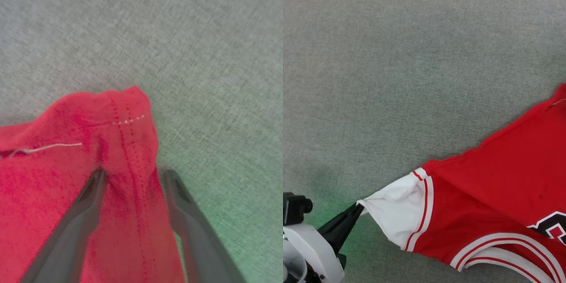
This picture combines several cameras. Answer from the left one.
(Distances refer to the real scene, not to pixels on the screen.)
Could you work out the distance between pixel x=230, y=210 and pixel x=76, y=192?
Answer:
A string stretched from pixel x=230, y=210 to pixel x=76, y=192 would measure 7.3 cm.
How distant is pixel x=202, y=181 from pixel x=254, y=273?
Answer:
The direct distance between pixel x=254, y=273 and pixel x=202, y=181 works out to 5.2 cm.
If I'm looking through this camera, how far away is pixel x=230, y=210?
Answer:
The camera is separated from pixel x=230, y=210 by 9.2 cm.
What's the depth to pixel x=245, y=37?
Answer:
In this image, the depth of pixel x=245, y=37 is roughly 9.2 cm.
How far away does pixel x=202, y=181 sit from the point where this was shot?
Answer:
Measured from the camera, pixel x=202, y=181 is 9.1 cm away.
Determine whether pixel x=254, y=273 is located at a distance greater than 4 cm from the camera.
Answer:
yes
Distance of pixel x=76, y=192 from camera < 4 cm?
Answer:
no
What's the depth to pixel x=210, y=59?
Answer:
The distance from the camera to pixel x=210, y=59 is 9.1 cm.
